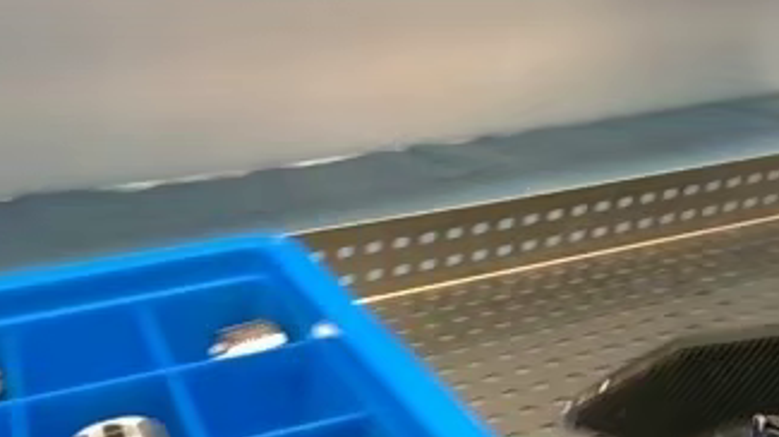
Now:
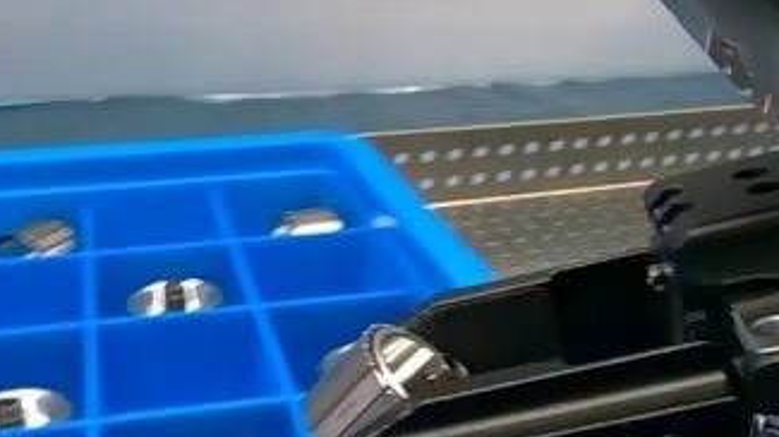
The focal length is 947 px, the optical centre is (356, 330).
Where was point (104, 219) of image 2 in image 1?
[30, 357]
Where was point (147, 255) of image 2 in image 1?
[81, 396]
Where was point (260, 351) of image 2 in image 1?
out of view
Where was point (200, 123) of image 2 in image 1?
[117, 217]
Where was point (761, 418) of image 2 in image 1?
on the gripper
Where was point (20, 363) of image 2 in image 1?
out of view
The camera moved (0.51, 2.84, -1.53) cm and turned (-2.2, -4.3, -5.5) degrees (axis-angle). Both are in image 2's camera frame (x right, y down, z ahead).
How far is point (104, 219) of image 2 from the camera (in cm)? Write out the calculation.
Same point in image 1: (30, 357)
Lens distortion: small
Without the rotation = (30, 357) rotated by (2.2, 4.3, 5.5) degrees = (108, 293)
Disparity in y = 293 - 219 = 74 px
Pixels from centre = 293 - 330 = -37 px
Depth = (focal length * move down - pixels from centre * move ahead) / disparity = (947 * 2.84 - (-37) * (-1.53)) / 74 = (2689.48 - 56.61) / 74 = 2632.87 / 74 = 35.6 cm
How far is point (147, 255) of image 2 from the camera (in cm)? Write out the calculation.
Same point in image 1: (81, 396)
Lens distortion: small
Without the rotation = (81, 396) rotated by (2.2, 4.3, 5.5) degrees = (154, 336)
Disparity in y = 336 - 255 = 81 px
Pixels from centre = 336 - 330 = 6 px
Depth = (focal length * move down - pixels from centre * move ahead) / disparity = (947 * 2.84 - 6 * (-1.53)) / 81 = (2689.48 - (-9.18)) / 81 = 2698.66 / 81 = 33.3 cm
